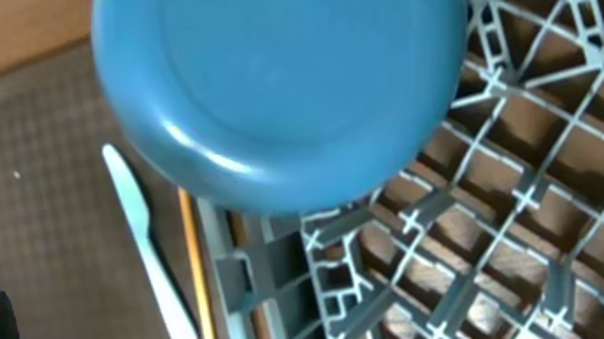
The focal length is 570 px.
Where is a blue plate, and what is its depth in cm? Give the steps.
Location: (280, 27)
Edge pixels: (93, 24), (464, 24)
Size in pixels = 464 - 93 = 371 px
Physical size: about 17.6 cm
Depth = focal length * physical size / size in pixels = 570 * 17.6 / 371 = 27.0 cm
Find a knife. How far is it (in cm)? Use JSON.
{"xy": [171, 302], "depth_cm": 43.4}
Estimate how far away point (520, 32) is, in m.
0.32
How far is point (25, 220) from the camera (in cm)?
50.5
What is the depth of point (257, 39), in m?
0.26
